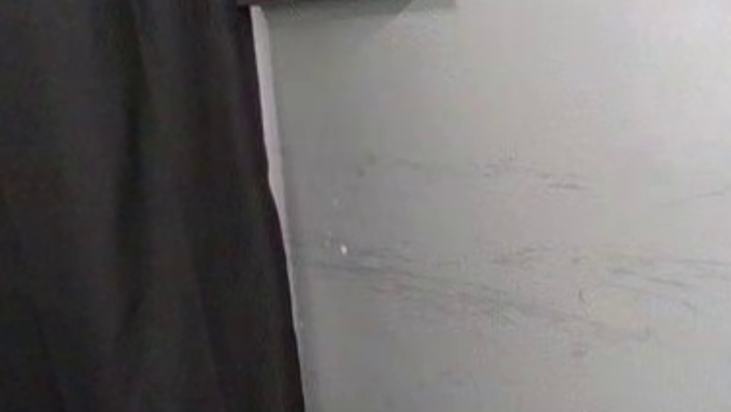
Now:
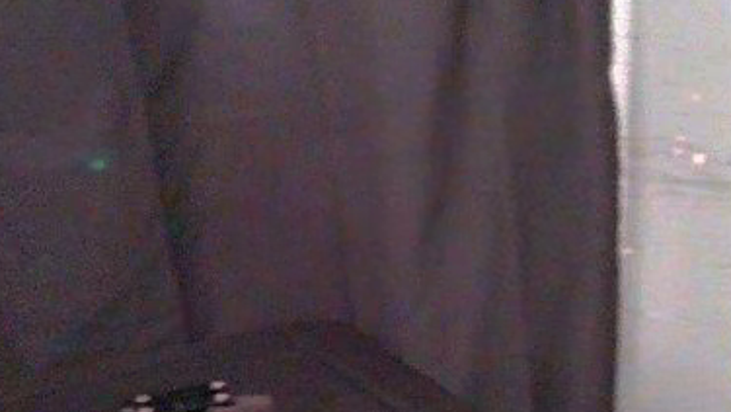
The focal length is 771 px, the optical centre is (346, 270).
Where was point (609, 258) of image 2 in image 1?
[287, 332]
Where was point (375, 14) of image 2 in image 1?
[53, 143]
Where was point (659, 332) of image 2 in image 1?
[334, 389]
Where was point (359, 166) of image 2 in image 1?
[53, 280]
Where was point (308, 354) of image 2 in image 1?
out of view
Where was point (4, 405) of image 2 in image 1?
out of view
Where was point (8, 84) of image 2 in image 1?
out of view
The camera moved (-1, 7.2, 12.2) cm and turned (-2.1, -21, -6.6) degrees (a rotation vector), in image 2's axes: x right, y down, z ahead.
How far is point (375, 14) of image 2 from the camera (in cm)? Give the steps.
In image 1: (53, 143)
Lens distortion: small
Without the rotation = (53, 143) rotated by (2.1, 21, 6.6) degrees = (364, 107)
Disparity in y = 107 - 14 = 93 px
Pixels from centre = 107 - 270 = -163 px
Depth = (focal length * move down - pixels from centre * move ahead) / disparity = (771 * 7.2 - (-163) * 12.2) / 93 = (5551.2 - (-1988.6)) / 93 = 7539.8 / 93 = 81.1 cm
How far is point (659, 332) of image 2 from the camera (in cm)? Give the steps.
In image 1: (334, 389)
Lens distortion: small
Without the rotation = (334, 389) rotated by (2.1, 21, 6.6) degrees = (614, 381)
Disparity in y = 381 - 332 = 49 px
Pixels from centre = 381 - 270 = 111 px
Depth = (focal length * move down - pixels from centre * move ahead) / disparity = (771 * 7.2 - 111 * 12.2) / 49 = (5551.2 - 1354.2) / 49 = 4197 / 49 = 85.7 cm
